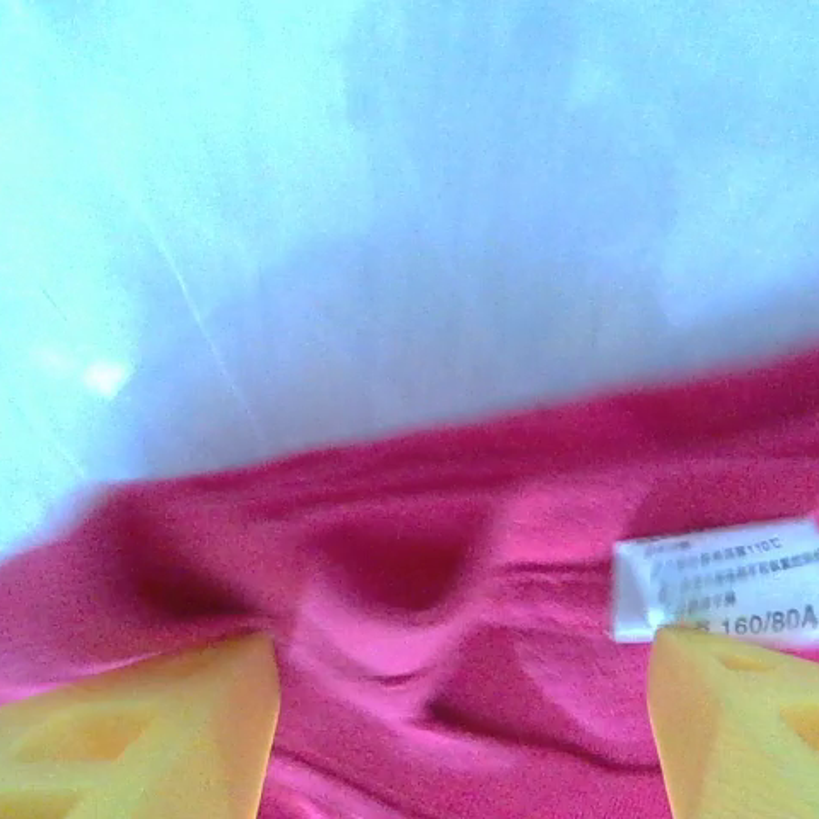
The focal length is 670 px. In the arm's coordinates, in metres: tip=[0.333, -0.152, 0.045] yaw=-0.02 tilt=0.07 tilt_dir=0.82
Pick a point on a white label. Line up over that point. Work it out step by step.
White label: at (727, 580)
Going straight down, the gripper lands at: (455, 587)
Offset right in the image ≈ 0.042 m
Offset up in the image ≈ 0.004 m
Image right, in the arm's axes = (cos(yaw), sin(yaw)) = (cos(-0.02), sin(-0.02)) = (1.000, -0.020)
Image up, in the arm's axes = (-sin(yaw), cos(yaw)) = (0.020, 1.000)
Move = offset right · image right + offset up · image up = 0.042 · (1.000, -0.020) + 0.004 · (0.020, 1.000) = (0.042, 0.003) m
Goal = tip + move = (0.333, -0.152) + (0.042, 0.003) = (0.375, -0.149) m
Length of the move = √(0.042² + 0.003²) = 0.042 m
Lined up before moving (within 0.02 m)? 0.042 ≥ 0.02, so no
